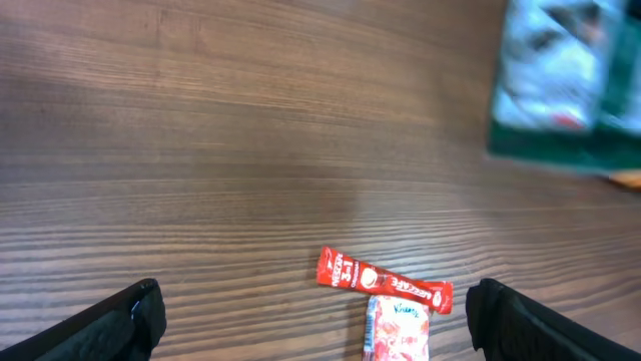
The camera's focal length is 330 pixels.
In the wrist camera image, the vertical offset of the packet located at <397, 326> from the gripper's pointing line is 6.5 in down.
